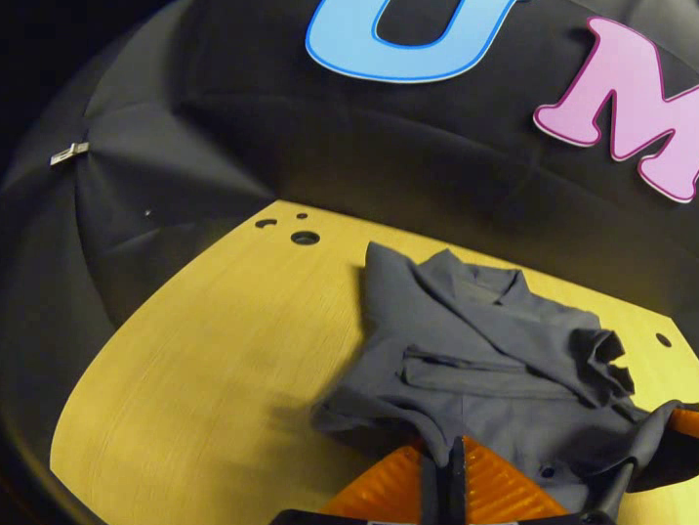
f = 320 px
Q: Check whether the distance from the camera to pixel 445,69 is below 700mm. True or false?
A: true
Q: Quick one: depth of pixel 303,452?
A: 243mm
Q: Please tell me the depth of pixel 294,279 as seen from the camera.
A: 486mm
